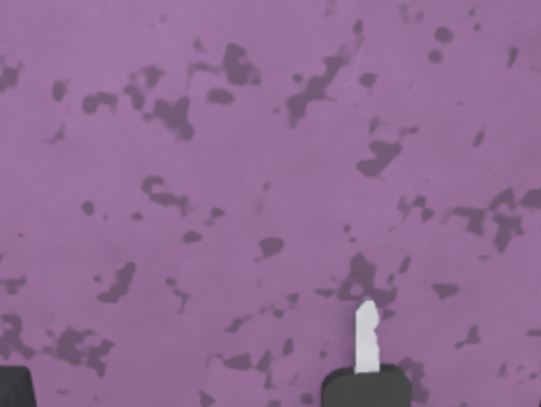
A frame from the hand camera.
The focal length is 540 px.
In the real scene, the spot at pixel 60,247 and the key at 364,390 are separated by nine centimetres, point to point.
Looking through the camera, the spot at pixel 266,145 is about thirteen centimetres away.
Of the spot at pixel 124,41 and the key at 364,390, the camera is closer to the spot at pixel 124,41.
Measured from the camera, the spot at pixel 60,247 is thirteen centimetres away.
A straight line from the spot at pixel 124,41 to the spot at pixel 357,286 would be nine centimetres long.
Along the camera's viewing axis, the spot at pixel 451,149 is fourteen centimetres out.
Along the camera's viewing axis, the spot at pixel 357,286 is fifteen centimetres out.
